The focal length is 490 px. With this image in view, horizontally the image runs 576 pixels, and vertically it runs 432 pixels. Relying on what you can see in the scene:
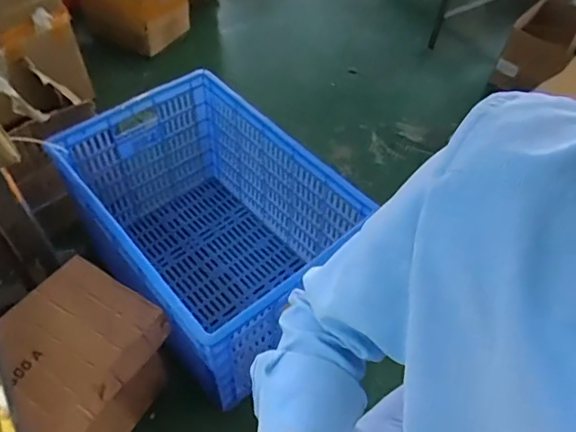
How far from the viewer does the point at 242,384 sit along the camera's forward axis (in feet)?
3.675

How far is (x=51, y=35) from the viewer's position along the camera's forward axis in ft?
4.787

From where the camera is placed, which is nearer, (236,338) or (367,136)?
(236,338)

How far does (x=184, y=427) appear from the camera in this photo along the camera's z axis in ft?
3.774

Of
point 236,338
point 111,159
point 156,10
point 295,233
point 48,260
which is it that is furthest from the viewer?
point 156,10

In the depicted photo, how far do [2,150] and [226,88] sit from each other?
1.971 ft

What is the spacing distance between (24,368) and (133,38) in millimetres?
1442

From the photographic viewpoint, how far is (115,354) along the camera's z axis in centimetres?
97.6

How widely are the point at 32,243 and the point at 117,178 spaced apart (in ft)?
1.097

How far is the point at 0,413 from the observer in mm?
482

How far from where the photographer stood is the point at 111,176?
1.304 metres

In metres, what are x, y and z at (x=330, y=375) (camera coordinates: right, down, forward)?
(0.036, 0.135, 0.415)

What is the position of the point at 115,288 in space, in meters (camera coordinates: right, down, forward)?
(-0.372, 0.157, 1.053)

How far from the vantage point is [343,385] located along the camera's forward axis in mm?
418

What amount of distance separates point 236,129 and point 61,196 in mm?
523

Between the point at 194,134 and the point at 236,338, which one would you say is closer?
the point at 236,338

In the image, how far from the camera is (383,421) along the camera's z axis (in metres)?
0.550

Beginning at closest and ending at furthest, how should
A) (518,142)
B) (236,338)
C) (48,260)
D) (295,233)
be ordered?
1. (518,142)
2. (236,338)
3. (48,260)
4. (295,233)

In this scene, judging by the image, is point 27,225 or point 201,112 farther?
point 201,112

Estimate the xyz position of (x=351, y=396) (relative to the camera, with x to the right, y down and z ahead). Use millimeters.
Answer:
(54, 154, 418)

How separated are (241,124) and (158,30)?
0.903m

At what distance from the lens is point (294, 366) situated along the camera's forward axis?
16.14 inches

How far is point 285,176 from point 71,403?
705 mm
